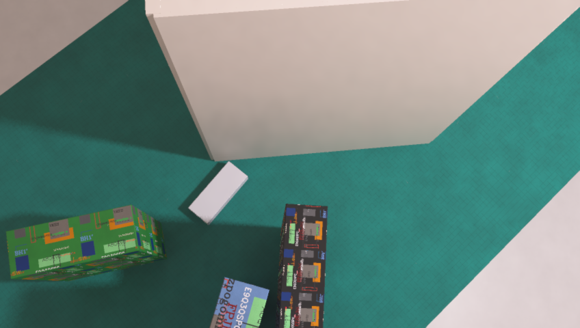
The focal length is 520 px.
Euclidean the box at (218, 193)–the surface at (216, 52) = 420mm.
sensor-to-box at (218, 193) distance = 904mm.
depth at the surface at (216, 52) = 519mm.
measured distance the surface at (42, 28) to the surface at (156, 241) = 1308mm.
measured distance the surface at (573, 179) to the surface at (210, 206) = 1386mm.
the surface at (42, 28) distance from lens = 1810mm.
